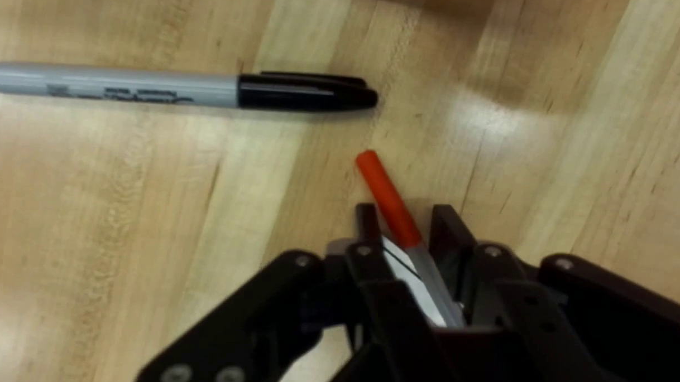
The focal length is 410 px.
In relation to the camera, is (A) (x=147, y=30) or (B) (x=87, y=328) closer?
(A) (x=147, y=30)

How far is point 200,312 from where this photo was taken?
0.573ft

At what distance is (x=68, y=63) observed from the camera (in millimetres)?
148

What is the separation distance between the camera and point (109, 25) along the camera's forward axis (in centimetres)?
14.7

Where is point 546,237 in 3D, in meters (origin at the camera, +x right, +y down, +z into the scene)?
(0.091, 0.021, 0.181)

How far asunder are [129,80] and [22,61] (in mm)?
43

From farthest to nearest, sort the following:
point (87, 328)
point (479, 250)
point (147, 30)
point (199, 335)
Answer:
point (87, 328) > point (147, 30) > point (479, 250) > point (199, 335)

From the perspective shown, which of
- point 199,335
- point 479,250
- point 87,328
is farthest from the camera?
point 87,328

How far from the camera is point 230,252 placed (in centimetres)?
17.0

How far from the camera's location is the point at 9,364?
0.559 ft

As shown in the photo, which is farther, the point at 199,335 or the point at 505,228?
the point at 505,228

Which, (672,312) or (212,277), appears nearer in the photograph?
(672,312)

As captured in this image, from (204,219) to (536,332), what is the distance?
0.415ft

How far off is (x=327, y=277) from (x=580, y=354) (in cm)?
6.5

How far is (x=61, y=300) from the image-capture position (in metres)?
0.167

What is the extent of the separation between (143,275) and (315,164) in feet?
0.278

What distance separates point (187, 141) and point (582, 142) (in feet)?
0.533

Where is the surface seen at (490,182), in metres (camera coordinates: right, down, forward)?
(0.064, -0.004, 0.175)

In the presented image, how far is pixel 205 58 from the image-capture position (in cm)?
15.3

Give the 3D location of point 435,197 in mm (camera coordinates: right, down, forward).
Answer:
(40, 3, 173)

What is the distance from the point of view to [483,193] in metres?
0.175

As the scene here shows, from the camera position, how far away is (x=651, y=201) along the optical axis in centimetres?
18.3

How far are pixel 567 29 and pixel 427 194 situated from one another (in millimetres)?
86
